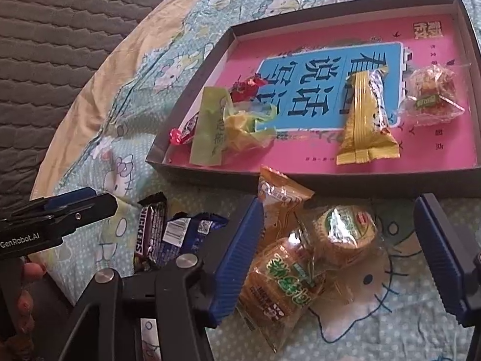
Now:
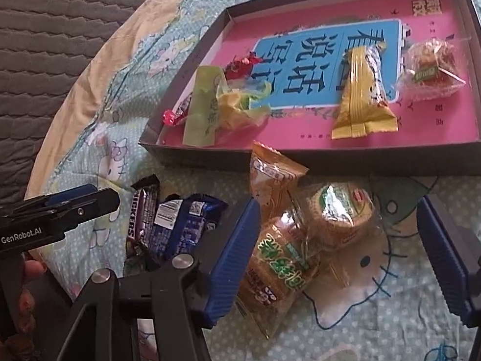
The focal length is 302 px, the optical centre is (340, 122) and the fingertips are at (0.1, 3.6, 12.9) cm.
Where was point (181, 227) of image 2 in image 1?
[190, 245]
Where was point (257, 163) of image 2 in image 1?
[265, 186]
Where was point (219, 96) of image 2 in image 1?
[225, 118]
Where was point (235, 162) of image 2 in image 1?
[242, 182]
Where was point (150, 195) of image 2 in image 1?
[157, 213]
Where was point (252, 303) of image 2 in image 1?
[260, 319]
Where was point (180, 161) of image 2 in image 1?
[186, 179]
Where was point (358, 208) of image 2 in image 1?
[361, 230]
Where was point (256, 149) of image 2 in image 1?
[264, 173]
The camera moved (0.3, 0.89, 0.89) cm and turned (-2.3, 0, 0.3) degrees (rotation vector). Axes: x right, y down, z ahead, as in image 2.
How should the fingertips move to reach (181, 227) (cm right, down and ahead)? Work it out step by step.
Match in image 1: (190, 245)
Lens distortion: significant, but it mostly cancels in the depth
Without the rotation = (190, 245) rotated by (2.3, 0, -0.3) degrees = (193, 232)
Shift in x = 193 - 181 = 12 px
Pixels from centre = 193 - 340 = -147 px
Depth = (focal length * move right - pixels from centre * move ahead) / shift = (302 * 0.3 - (-147) * 0.89) / 12 = (90.6 - (-130.83)) / 12 = 221.43 / 12 = 18.5 cm
Right of the camera ≈ -11.4 cm
Down from the camera ≈ 7.5 cm
Offset = (right, down, depth) - fingertips = (-11.4, 7.5, 18.5) - (0.1, 3.6, 12.9) = (-11.5, 3.9, 5.6) cm
Between the fingers? no
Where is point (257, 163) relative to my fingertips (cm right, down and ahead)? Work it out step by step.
Match in image 1: (265, 186)
Lens distortion: too large to triangulate
Estimated depth ≈ 18.2 cm
Right of the camera ≈ -5.2 cm
Down from the camera ≈ 2.5 cm
Offset = (right, down, depth) - fingertips = (-5.2, 2.5, 18.2) - (0.1, 3.6, 12.9) = (-5.3, -1.1, 5.3) cm
Between the fingers? no
